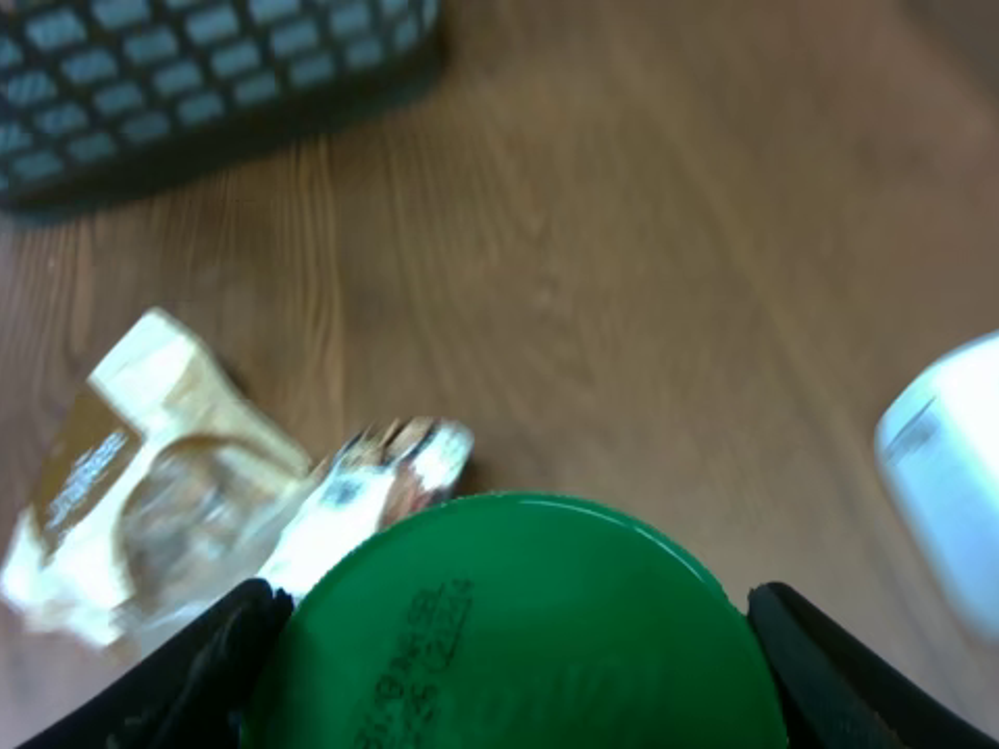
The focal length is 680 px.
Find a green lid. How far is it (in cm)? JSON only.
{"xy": [521, 625], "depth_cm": 7.6}
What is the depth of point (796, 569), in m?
0.27
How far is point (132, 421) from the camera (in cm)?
30.4
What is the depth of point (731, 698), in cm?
7.2
